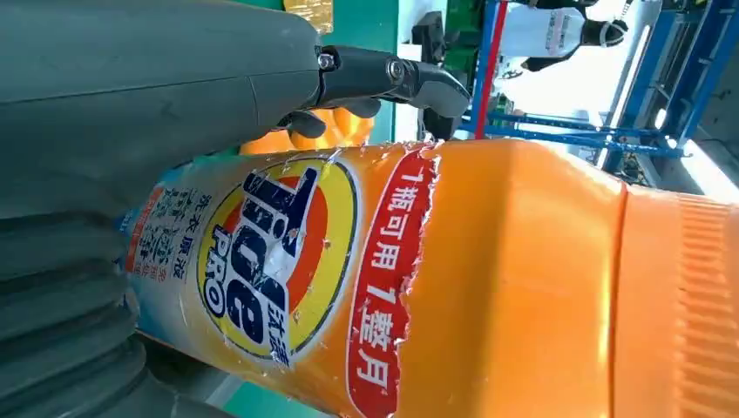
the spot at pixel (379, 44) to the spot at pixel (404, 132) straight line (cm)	27
